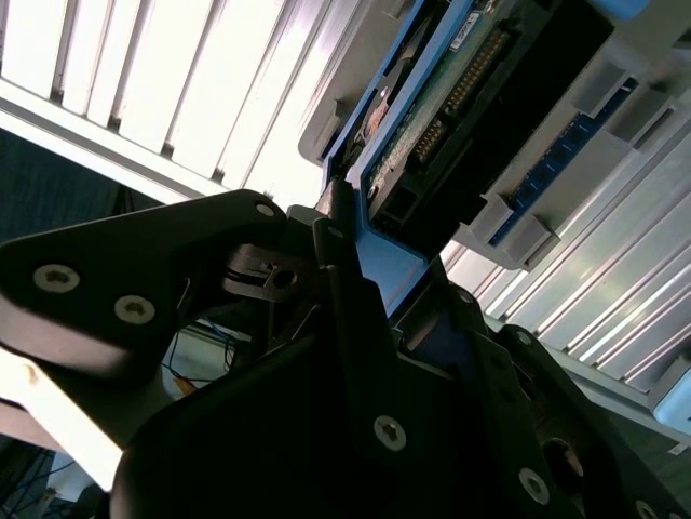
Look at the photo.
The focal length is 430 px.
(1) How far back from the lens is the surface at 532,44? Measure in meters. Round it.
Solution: It's about 0.11 m away.
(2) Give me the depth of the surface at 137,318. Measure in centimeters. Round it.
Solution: It's about 7 cm away.
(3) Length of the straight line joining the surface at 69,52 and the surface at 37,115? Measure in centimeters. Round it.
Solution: roughly 6 cm
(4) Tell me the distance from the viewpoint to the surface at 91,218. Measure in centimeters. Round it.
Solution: 123 cm or so.
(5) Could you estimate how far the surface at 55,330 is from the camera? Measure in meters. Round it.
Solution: Roughly 0.06 m.
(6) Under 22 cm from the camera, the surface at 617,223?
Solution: No
